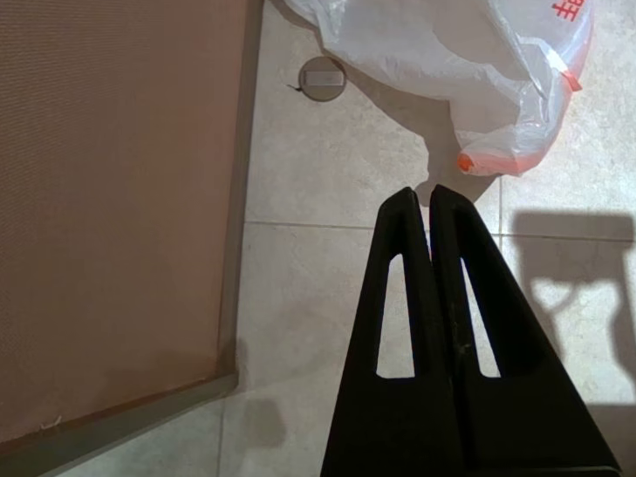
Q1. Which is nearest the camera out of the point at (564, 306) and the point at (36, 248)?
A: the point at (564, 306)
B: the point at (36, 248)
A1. B

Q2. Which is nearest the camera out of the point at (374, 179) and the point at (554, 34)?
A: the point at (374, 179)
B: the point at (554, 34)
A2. B

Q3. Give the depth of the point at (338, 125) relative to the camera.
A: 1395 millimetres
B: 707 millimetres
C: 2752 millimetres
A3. B

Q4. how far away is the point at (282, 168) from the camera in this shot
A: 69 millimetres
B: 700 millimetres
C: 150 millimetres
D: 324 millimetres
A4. B

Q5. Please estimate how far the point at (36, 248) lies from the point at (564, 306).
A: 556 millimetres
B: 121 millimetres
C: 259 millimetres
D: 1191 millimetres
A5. A

